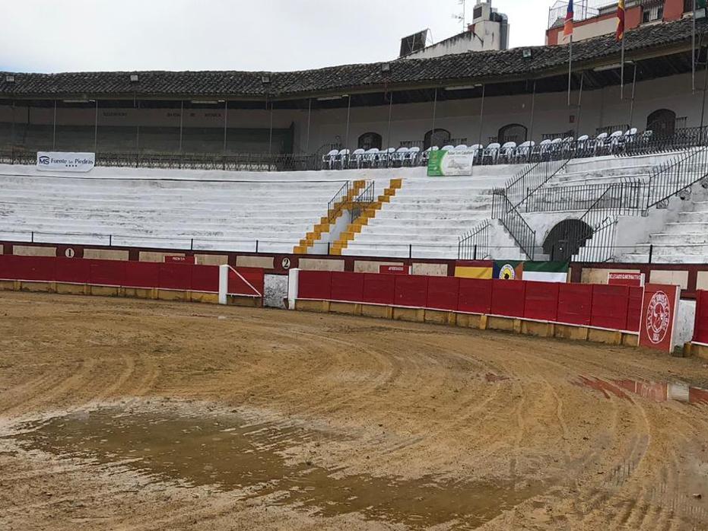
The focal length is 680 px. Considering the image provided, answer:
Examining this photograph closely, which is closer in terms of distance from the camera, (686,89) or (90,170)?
(686,89)

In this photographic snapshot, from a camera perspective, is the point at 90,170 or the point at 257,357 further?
the point at 90,170

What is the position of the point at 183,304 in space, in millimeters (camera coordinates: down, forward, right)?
(1325, 22824, -5769)

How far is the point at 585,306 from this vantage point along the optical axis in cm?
1679

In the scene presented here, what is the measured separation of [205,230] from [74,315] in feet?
42.3

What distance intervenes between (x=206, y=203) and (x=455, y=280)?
15.3 metres

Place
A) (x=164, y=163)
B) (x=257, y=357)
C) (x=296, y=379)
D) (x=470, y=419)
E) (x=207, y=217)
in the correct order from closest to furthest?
(x=470, y=419), (x=296, y=379), (x=257, y=357), (x=207, y=217), (x=164, y=163)

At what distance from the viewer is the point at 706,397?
9335 millimetres

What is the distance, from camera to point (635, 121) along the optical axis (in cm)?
2931

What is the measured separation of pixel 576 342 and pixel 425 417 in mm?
9966

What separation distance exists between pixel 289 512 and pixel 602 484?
8.15 ft

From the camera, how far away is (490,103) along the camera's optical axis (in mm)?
33574

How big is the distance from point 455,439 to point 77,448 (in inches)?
133

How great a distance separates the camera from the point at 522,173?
27.3m

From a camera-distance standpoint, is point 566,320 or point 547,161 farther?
point 547,161

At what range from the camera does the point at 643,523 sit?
4.44m

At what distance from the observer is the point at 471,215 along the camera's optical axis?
25.8 m

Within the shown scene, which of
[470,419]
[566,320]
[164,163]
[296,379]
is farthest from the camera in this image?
[164,163]

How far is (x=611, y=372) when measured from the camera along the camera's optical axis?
1132cm

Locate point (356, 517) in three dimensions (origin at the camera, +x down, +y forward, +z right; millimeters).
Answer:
(1632, 4371, 14)

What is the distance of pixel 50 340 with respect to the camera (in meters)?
11.8

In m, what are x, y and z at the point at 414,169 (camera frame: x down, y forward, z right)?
(-4.34, 30.44, 2.70)

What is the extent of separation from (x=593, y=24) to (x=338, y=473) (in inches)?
1863
